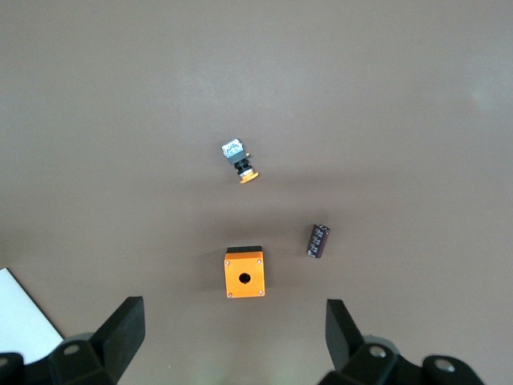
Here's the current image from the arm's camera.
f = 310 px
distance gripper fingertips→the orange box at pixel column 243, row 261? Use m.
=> 0.41 m
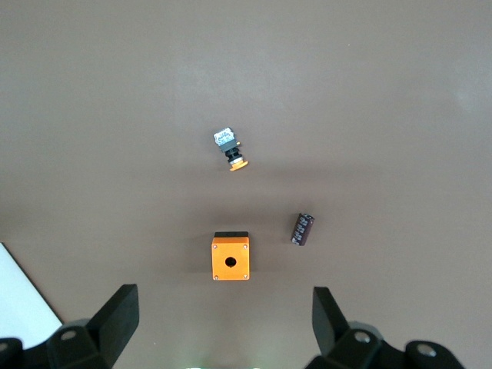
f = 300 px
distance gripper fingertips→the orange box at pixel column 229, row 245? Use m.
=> 0.41 m
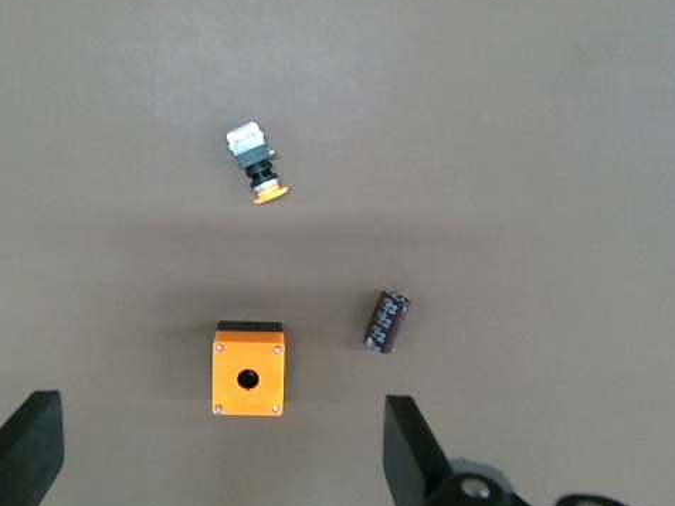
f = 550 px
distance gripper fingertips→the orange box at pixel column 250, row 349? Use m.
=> 0.39 m
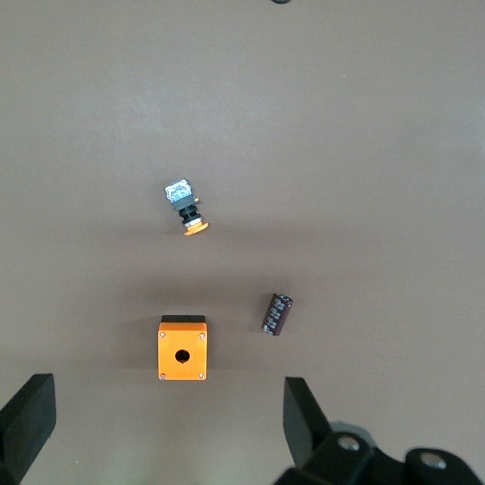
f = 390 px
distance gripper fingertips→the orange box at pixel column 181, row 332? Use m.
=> 0.41 m
